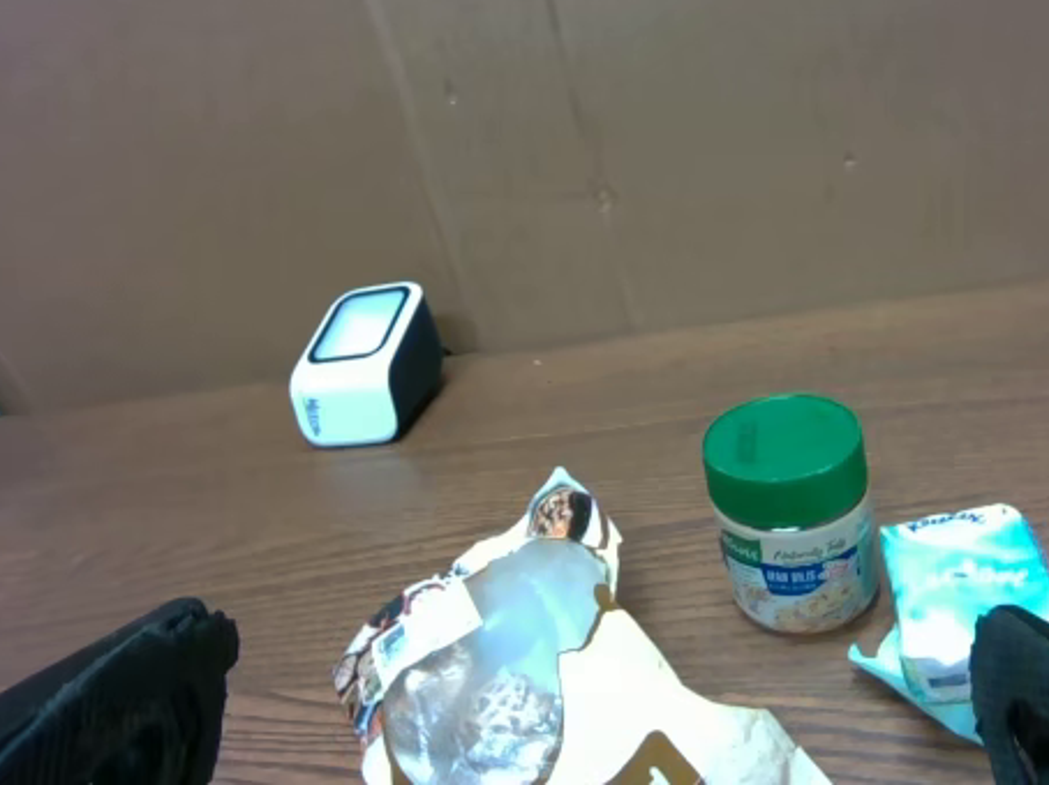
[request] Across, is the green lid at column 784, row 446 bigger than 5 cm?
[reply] Yes
